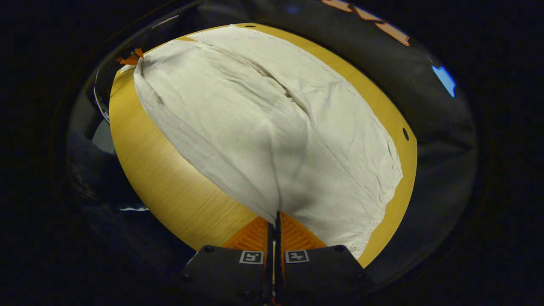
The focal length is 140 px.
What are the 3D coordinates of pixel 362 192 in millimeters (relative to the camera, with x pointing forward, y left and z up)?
(187, -152, -68)

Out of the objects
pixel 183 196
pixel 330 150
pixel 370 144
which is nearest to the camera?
pixel 183 196

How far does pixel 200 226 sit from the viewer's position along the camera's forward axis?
0.458ft

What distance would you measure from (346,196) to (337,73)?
35.9cm

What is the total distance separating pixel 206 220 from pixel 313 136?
200mm

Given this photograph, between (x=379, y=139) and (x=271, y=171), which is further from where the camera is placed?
(x=379, y=139)

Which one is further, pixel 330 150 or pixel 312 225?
pixel 330 150

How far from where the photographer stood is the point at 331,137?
19.6 centimetres

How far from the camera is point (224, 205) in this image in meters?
0.16

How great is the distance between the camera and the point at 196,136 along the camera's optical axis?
15.5 cm

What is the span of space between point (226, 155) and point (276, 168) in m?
0.06

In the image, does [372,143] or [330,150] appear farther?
[372,143]

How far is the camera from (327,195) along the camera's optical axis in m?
0.17

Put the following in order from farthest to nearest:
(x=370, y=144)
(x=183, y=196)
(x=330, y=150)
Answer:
(x=370, y=144) > (x=330, y=150) > (x=183, y=196)

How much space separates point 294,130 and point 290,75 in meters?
0.15

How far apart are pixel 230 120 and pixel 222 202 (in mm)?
121

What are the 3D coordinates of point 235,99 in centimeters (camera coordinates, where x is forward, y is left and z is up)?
(18.0, 5.5, 9.5)

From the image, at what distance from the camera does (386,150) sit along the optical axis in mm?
238

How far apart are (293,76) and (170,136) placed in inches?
9.88

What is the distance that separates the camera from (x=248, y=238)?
8.4 cm

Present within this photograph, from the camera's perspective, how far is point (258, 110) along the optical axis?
0.18m

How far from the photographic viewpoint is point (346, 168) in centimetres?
19.0

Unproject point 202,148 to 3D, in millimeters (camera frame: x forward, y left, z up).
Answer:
(153, 87, 11)
